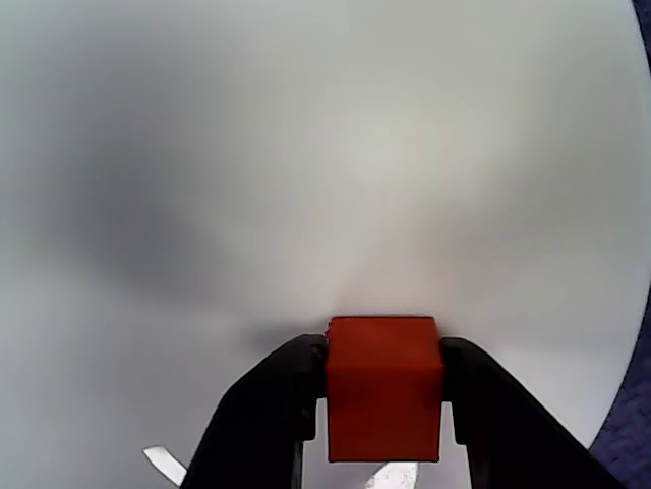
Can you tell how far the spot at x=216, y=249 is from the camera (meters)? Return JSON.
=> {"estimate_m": 0.102}
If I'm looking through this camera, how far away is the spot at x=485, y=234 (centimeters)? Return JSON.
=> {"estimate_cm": 10.2}
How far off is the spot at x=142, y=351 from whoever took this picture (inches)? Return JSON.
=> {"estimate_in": 4.4}
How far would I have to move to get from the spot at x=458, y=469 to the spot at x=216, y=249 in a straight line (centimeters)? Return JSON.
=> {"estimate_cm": 7.9}
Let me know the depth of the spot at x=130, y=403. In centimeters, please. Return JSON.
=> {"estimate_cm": 11.8}
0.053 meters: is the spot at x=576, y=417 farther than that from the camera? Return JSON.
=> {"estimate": true}
